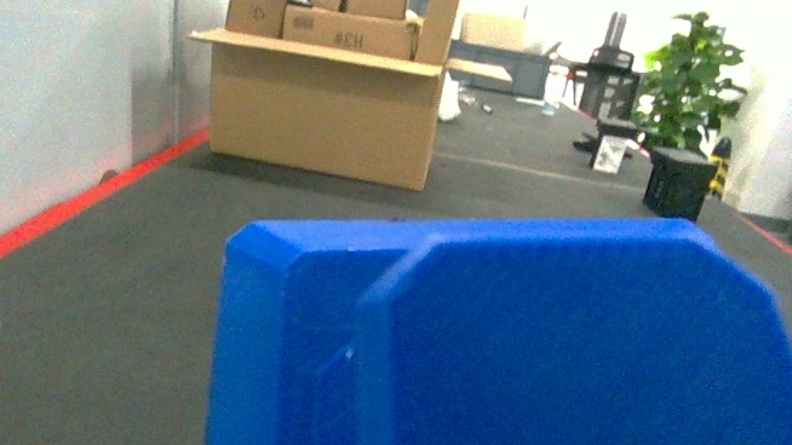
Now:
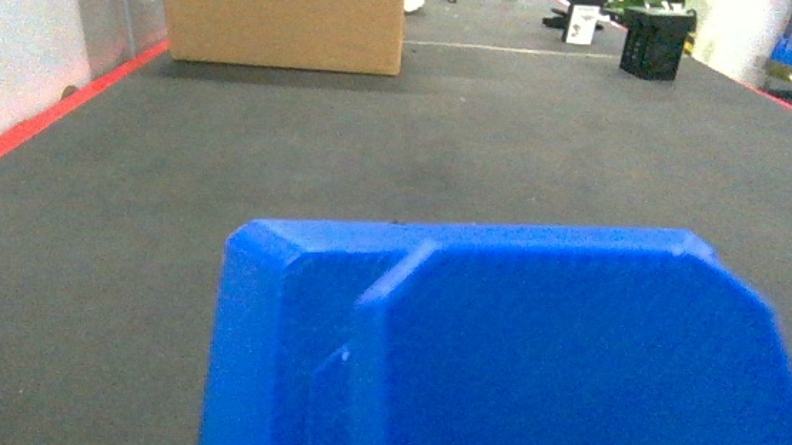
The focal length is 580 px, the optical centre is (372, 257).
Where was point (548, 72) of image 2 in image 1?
[570, 200]
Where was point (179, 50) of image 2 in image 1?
[218, 145]
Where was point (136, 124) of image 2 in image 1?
[163, 218]
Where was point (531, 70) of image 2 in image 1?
[553, 197]
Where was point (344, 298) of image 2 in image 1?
moved
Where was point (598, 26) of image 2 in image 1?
[627, 155]
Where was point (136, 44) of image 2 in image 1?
[180, 134]
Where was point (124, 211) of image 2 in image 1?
[132, 314]
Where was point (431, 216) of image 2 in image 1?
hidden
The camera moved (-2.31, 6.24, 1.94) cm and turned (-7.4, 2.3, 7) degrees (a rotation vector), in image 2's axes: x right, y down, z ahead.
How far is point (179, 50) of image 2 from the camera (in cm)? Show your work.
Match in image 1: (218, 145)
Lens distortion: small
Without the rotation = (218, 145) rotated by (7.4, -2.3, -7) degrees = (170, 85)
Disparity in y = 85 - 50 = 35 px
Pixels from centre = 85 - 257 = -172 px
Depth = (focal length * move down - pixels from centre * move ahead) / disparity = (580 * 6.24 - (-172) * 1.94) / 35 = (3619.2 - (-333.68)) / 35 = 3952.88 / 35 = 112.9 cm
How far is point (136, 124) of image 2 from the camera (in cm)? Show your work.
Match in image 1: (163, 218)
Lens distortion: small
Without the rotation = (163, 218) rotated by (7.4, -2.3, -7) degrees = (125, 169)
Disparity in y = 169 - 124 = 45 px
Pixels from centre = 169 - 257 = -88 px
Depth = (focal length * move down - pixels from centre * move ahead) / disparity = (580 * 6.24 - (-88) * 1.94) / 45 = (3619.2 - (-170.72)) / 45 = 3789.92 / 45 = 84.2 cm
